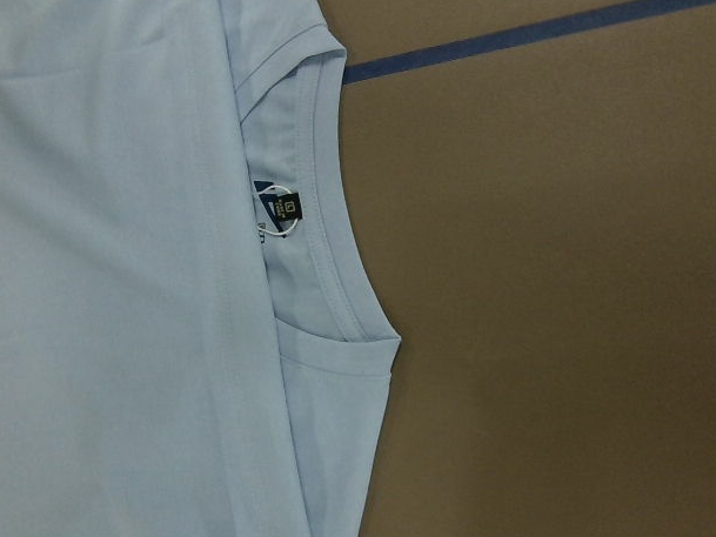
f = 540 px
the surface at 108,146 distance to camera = 34 cm
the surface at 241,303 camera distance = 30 cm
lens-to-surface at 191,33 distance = 33 cm
